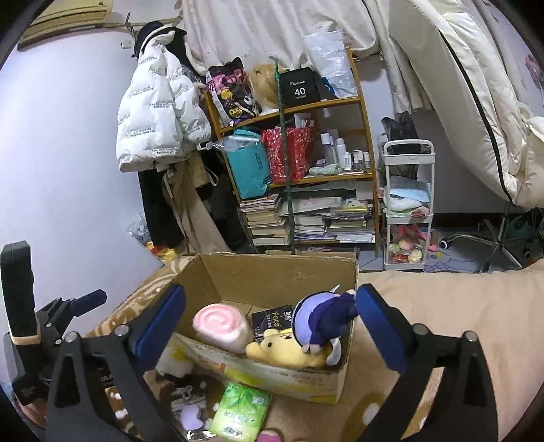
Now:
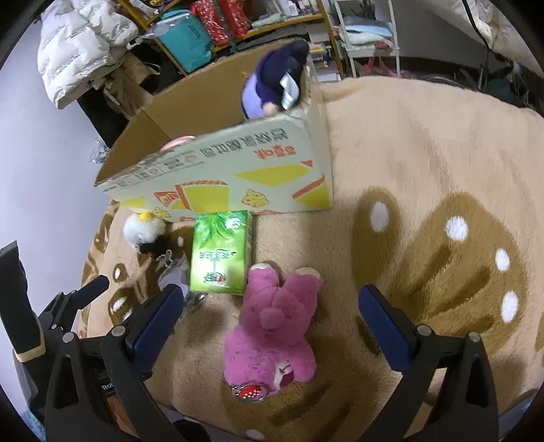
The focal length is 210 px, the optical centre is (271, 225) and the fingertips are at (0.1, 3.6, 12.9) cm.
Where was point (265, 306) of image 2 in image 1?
out of view
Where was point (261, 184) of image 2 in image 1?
[290, 388]
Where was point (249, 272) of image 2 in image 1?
[259, 435]
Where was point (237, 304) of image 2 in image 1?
out of view
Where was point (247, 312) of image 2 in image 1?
out of view
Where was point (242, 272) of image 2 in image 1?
[255, 435]
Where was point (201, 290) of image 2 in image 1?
[219, 435]
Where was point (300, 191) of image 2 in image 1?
[316, 396]
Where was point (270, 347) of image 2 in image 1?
out of view
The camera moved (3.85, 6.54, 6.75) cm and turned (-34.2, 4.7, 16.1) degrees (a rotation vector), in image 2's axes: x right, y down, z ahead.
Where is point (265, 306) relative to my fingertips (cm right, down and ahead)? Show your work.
Match in image 1: out of view, so can't triangulate
Depth by eye ≈ 13.8 cm
Right of the camera ≈ -0.4 cm
Down from the camera ≈ 5.6 cm
Offset = (right, down, depth) - fingertips = (-0.4, 5.6, 13.8) - (0.1, 3.6, 12.9) = (-0.5, 2.0, 0.9) cm
Would closing now pinch that exact spot? no
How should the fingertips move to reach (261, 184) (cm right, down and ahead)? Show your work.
Match in image 1: (290, 388)
Lens distortion: too large to triangulate
Depth by eye ≈ 15.8 cm
Right of the camera = (x - centre x) · depth / focal length = (261 - 271) · 15.8 / 210 = -0.8 cm
Down from the camera = (y - centre y) · depth / focal length = (184 - 225) · 15.8 / 210 = -3.1 cm
Offset = (right, down, depth) - fingertips = (-0.8, -3.1, 15.8) - (0.1, 3.6, 12.9) = (-0.9, -6.7, 2.9) cm
Would closing now pinch that exact spot? no
